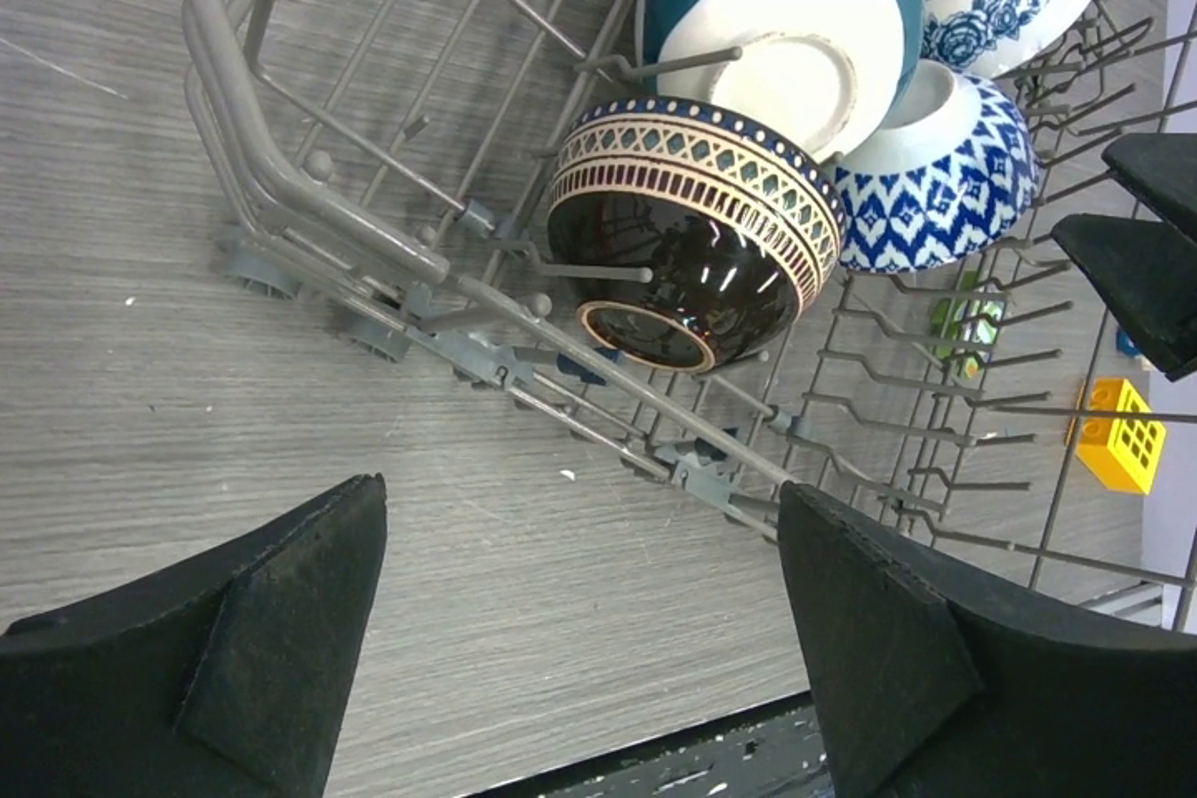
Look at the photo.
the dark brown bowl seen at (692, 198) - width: 99 mm
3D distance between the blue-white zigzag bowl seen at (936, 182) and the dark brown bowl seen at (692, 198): 160 mm
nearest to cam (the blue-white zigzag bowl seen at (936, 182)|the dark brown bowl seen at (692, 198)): The dark brown bowl
